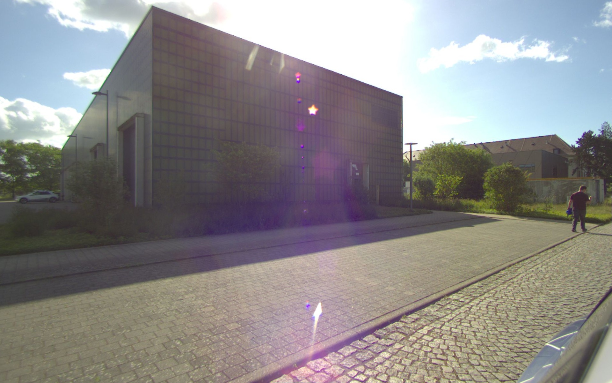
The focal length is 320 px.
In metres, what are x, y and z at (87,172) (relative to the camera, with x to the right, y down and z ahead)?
(-6.68, -0.47, 9.84)

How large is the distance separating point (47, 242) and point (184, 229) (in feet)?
11.0

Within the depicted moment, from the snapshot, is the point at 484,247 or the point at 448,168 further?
the point at 448,168

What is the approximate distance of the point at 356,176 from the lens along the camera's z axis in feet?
86.3

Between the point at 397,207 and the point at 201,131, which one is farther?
the point at 397,207

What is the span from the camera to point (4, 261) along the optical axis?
20.9ft

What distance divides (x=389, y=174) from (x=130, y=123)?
69.2 ft

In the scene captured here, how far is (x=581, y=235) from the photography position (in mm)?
11137

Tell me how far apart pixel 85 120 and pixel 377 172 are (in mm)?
32174

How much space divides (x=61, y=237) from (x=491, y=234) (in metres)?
13.5

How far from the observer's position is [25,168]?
6967 cm

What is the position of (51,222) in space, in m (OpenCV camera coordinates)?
(-8.53, 1.14, 10.77)

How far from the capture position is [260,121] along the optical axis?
20065mm

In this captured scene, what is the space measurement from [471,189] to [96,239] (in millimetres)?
34618

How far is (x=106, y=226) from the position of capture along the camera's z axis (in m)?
9.37

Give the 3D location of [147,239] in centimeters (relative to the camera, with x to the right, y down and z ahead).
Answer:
(-445, 143, 912)

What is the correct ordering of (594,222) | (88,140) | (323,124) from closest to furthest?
(594,222) → (323,124) → (88,140)

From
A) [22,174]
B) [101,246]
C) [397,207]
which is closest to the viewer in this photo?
[101,246]

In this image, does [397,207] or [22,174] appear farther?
[22,174]

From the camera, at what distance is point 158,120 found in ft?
52.6

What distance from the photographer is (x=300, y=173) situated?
22217 millimetres

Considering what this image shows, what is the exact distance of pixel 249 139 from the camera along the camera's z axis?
19437 mm

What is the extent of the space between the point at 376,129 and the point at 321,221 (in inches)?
654
